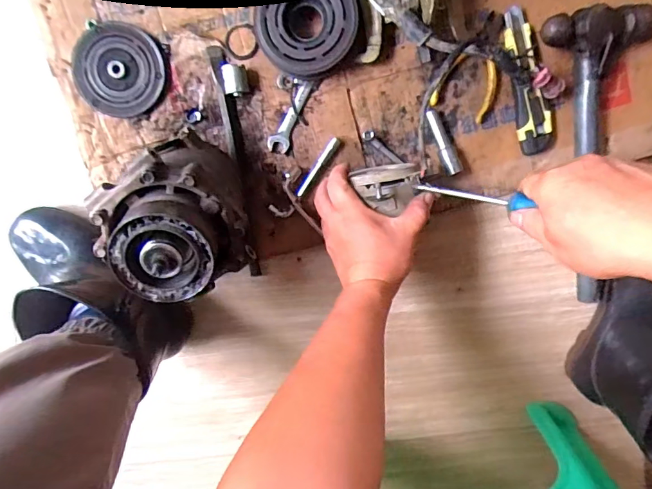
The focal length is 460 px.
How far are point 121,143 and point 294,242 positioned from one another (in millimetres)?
253

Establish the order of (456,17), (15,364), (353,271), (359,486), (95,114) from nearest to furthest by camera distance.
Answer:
1. (359,486)
2. (15,364)
3. (353,271)
4. (456,17)
5. (95,114)

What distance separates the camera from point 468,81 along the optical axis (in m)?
0.540

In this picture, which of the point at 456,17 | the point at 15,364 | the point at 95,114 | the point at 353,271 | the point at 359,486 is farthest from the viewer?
the point at 95,114

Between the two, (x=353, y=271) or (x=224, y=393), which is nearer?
(x=353, y=271)

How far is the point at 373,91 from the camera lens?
1.795 ft

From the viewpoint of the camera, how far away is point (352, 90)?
551 millimetres

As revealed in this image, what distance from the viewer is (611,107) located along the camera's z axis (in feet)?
1.758

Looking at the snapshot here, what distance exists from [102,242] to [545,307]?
519mm

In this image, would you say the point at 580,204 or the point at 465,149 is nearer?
the point at 580,204

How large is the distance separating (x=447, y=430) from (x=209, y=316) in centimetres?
34.8

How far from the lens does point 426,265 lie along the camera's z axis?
0.575 meters

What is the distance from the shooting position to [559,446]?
504mm

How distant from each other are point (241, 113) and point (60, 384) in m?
0.362

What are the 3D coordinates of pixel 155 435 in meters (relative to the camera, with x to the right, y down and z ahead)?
(-0.239, 0.267, 0.641)

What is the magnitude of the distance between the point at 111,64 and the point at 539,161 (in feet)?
1.728

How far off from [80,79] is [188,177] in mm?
285

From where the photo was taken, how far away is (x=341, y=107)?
1.816 ft

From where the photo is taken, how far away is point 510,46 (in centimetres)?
52.2

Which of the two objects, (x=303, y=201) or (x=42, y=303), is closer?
(x=42, y=303)

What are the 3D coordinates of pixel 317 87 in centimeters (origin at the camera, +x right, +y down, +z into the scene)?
(-1.0, -18.9, 55.3)

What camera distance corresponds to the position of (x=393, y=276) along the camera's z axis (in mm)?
435

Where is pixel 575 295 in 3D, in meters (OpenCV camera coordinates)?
(0.313, 0.063, 0.573)
